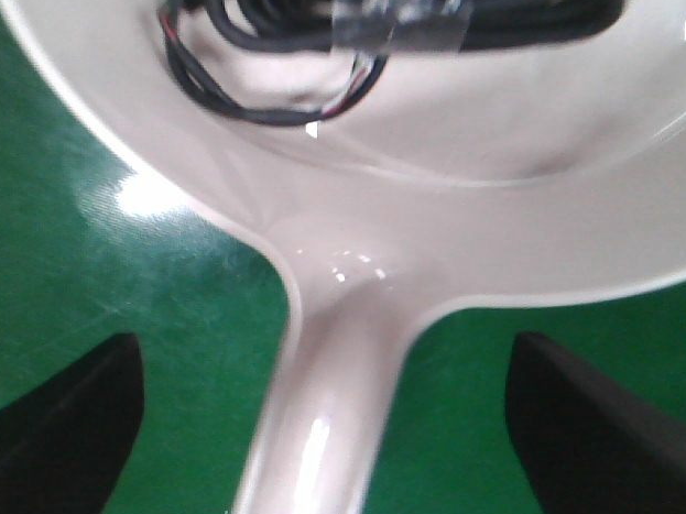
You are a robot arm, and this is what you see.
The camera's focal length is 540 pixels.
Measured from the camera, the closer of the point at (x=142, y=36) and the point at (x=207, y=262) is the point at (x=142, y=36).
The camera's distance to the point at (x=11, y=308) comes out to 201 millimeters.
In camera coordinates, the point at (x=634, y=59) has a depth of 164 millimeters.
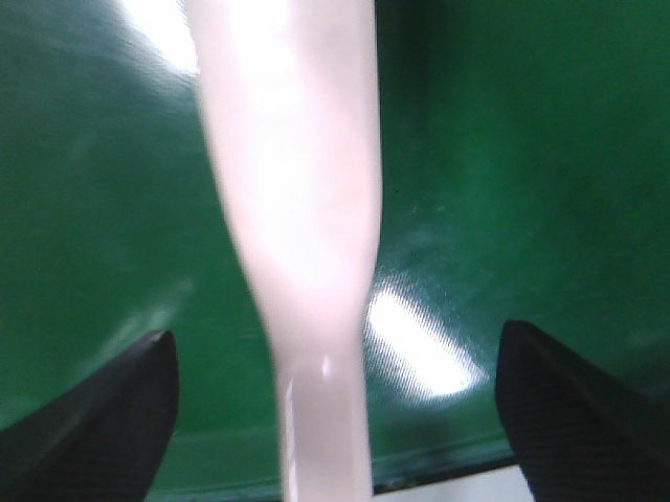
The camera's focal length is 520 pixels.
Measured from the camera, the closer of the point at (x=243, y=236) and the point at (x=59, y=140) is the point at (x=243, y=236).
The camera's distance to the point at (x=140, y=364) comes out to 96 millimeters.
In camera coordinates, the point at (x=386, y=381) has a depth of 209 millimeters.
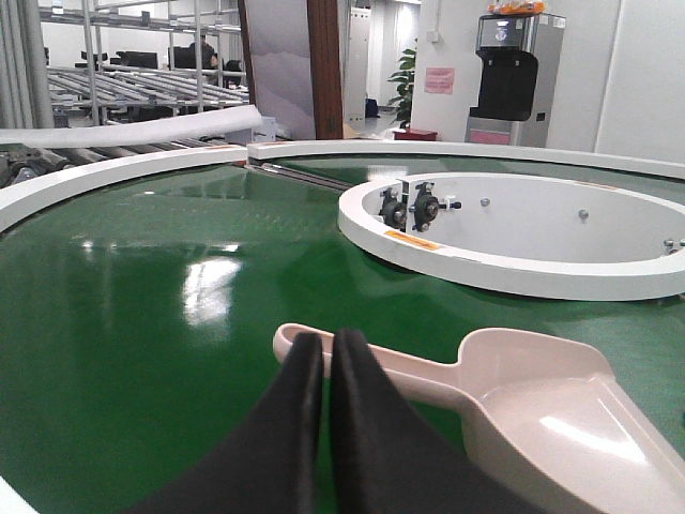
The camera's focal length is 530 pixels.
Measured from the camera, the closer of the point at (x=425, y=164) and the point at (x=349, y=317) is the point at (x=349, y=317).
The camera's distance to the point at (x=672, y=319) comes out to 575 millimeters.
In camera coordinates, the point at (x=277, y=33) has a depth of 2052 millimeters.
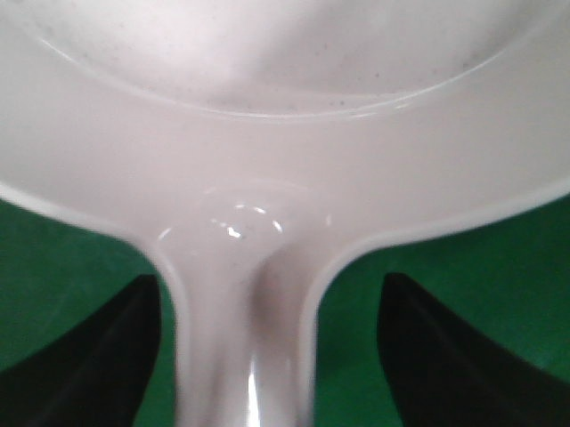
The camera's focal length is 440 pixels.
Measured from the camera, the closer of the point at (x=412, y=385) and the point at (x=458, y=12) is the point at (x=412, y=385).
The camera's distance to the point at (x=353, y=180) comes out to 118 millimeters.
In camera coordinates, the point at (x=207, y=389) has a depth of 102 millimeters.
